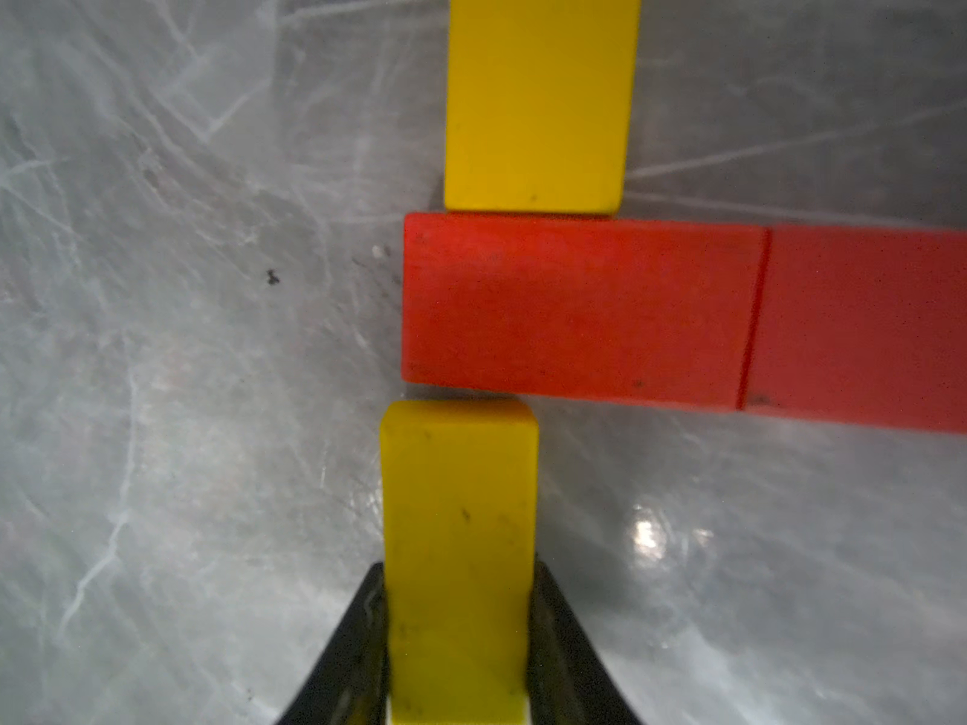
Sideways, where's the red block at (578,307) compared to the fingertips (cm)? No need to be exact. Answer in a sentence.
The left/right displacement of the red block at (578,307) relative to the tool tip is 2 centimeters to the right.
